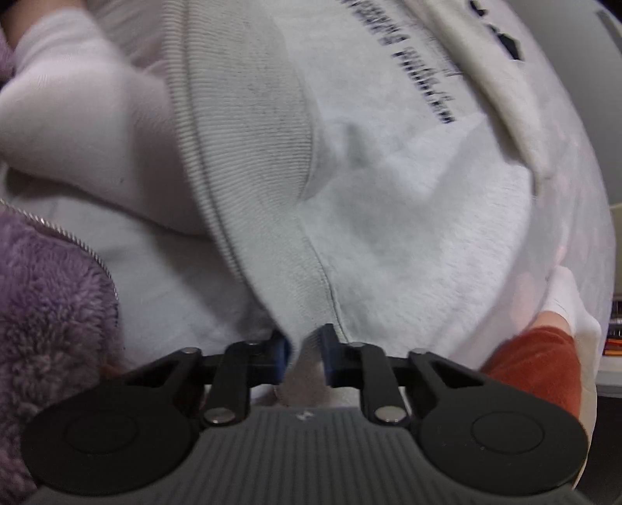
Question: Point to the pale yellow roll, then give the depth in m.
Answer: not in the image

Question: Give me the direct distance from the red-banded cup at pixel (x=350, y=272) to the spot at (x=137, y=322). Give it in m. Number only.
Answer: not in this picture

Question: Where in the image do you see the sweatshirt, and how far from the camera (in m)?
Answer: (x=388, y=194), 0.176 meters

